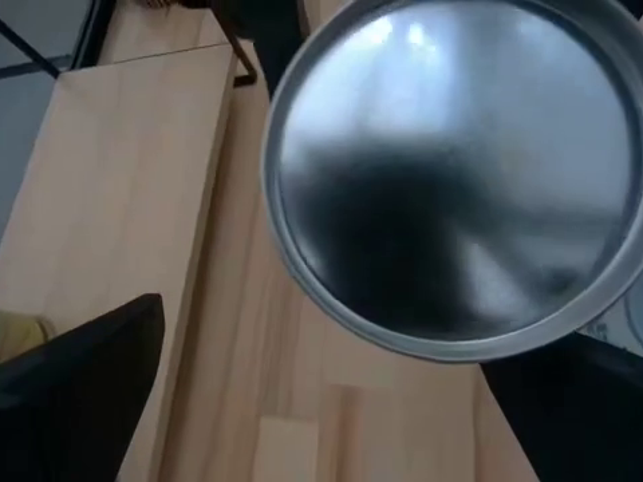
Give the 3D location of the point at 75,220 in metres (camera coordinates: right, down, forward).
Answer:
(-0.203, -0.017, 0.342)

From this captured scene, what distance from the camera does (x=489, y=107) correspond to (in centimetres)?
8.2

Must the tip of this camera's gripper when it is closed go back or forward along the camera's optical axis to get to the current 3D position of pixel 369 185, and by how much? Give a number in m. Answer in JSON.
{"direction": "back", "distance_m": 0.027}

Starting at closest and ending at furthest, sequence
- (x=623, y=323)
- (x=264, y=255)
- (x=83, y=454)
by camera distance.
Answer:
(x=83, y=454) < (x=623, y=323) < (x=264, y=255)

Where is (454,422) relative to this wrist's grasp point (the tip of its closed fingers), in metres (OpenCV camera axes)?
(0.078, 0.089, 0.154)

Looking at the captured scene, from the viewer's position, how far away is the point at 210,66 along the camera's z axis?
36.5 centimetres

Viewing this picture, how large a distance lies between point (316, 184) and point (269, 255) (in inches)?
10.08

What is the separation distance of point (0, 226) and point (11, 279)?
161.2cm

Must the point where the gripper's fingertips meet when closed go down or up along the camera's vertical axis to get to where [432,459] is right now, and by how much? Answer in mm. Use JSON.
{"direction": "down", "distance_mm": 110}

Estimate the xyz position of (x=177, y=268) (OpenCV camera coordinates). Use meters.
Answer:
(-0.103, 0.020, 0.302)

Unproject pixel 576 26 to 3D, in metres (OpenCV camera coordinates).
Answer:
(0.044, -0.038, 0.079)

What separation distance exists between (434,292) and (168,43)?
0.471 m

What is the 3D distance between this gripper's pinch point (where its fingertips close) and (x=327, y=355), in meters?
0.196

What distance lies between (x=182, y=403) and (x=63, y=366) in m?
0.274

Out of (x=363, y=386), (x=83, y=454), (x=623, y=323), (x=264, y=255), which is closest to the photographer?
(x=83, y=454)

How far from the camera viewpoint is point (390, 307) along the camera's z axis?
0.254 feet

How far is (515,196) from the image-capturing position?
0.261ft

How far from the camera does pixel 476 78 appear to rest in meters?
0.082

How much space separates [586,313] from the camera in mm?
73

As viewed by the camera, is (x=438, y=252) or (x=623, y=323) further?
(x=623, y=323)

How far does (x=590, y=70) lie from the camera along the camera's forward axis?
0.259 feet

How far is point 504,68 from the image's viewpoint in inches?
3.20

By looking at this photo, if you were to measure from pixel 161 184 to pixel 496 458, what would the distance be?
0.293 meters

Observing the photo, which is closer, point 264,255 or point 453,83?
point 453,83

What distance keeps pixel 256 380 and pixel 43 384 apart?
25.8 centimetres

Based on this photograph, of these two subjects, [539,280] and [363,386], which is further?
[363,386]

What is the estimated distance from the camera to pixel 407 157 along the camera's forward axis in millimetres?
83
